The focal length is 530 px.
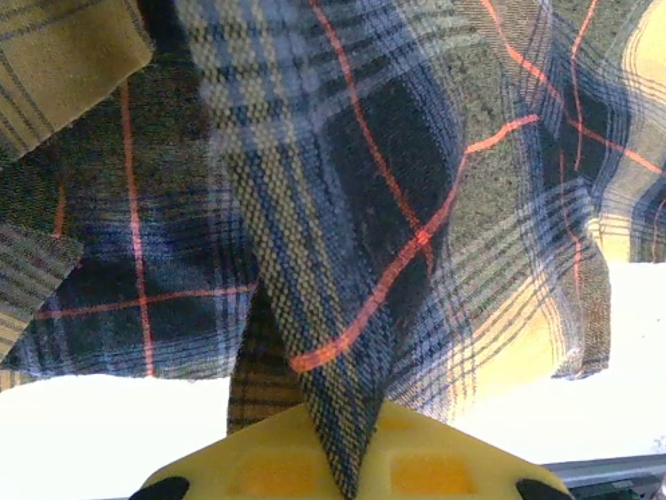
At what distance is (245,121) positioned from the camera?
0.205 ft

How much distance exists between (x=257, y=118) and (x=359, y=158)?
0.026 meters

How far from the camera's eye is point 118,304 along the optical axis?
0.510 ft

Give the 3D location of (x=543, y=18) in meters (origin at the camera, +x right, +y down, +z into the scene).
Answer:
(0.069, -0.076, 0.167)

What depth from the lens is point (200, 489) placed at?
6.3 centimetres

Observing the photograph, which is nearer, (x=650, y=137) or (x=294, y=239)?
(x=294, y=239)

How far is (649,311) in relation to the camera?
0.359m

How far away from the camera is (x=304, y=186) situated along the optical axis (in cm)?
6.8

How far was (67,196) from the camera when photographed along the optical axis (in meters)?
0.134

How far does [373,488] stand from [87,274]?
11.2 cm

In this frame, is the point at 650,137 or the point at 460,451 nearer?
the point at 460,451

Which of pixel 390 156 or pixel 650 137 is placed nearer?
pixel 390 156

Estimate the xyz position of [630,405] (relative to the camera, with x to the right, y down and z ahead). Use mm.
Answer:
(241, 126, 421)

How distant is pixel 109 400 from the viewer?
0.170 metres

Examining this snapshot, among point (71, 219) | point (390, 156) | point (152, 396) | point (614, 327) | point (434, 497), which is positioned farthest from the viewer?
point (614, 327)

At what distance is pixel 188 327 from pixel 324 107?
113 mm

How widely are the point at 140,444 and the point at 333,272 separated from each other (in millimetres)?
146

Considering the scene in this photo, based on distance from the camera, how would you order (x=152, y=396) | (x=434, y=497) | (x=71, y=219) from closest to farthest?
(x=434, y=497) < (x=71, y=219) < (x=152, y=396)

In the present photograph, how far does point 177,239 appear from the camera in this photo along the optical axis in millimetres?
156

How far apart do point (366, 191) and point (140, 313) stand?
10.1 cm

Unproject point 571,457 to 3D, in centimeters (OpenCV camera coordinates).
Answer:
(18.4, 16.0, 40.4)

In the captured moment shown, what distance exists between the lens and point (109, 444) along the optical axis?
0.178m

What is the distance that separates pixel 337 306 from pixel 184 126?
0.292 feet
